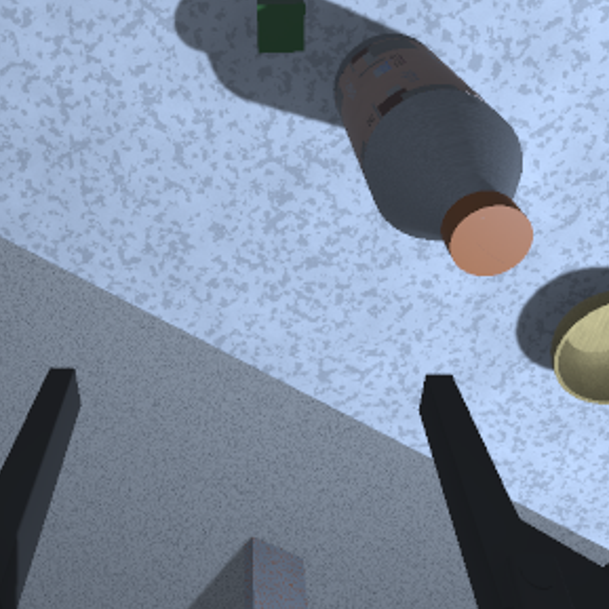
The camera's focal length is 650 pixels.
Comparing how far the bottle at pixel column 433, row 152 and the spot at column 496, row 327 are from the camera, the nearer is the bottle at pixel column 433, row 152.
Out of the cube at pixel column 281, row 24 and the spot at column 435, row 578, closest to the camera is the cube at pixel column 281, row 24.
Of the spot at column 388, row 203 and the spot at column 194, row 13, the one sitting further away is the spot at column 194, row 13.
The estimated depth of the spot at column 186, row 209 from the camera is 45.4 centimetres.
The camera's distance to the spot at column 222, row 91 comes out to 40.8 centimetres.
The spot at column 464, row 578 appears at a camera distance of 191.8 centimetres.
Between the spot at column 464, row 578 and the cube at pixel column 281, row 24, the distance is 184.0 centimetres.
